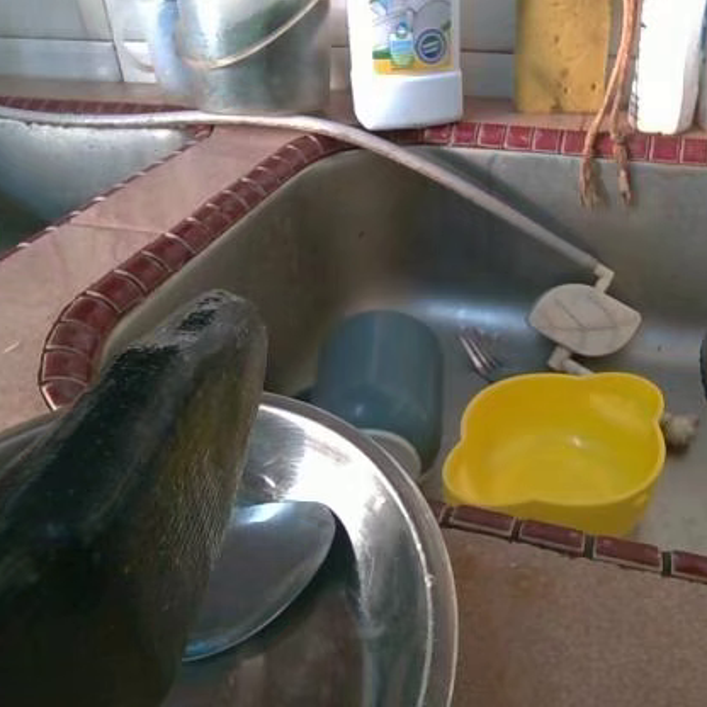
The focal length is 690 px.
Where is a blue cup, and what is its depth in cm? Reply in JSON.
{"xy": [379, 371], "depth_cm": 40.3}
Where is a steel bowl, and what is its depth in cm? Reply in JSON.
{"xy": [367, 638], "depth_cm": 15.7}
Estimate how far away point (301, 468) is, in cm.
18.5
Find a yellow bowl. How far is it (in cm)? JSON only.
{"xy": [565, 451], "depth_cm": 39.4}
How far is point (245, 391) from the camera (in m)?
0.090
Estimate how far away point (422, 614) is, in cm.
14.2
